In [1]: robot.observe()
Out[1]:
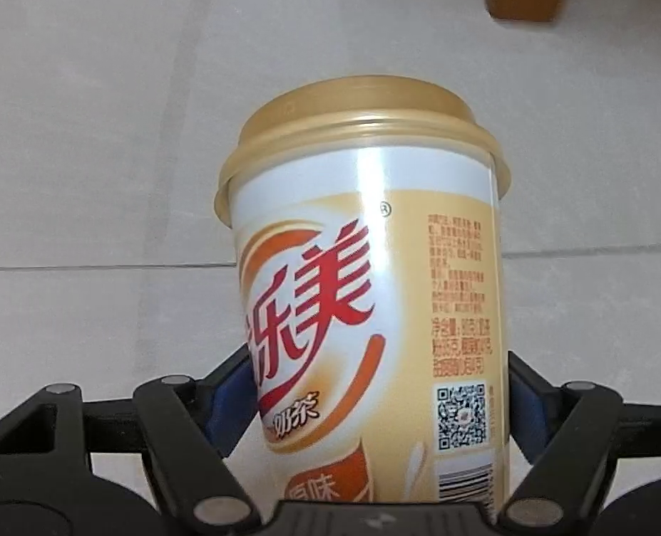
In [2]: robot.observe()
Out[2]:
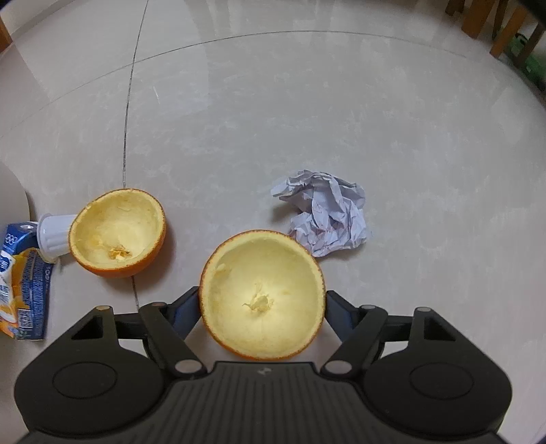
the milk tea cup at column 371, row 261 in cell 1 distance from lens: 10.6 cm
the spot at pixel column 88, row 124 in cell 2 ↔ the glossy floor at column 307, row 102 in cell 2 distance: 28.6 cm
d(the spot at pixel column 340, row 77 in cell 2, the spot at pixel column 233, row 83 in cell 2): 14.4 cm
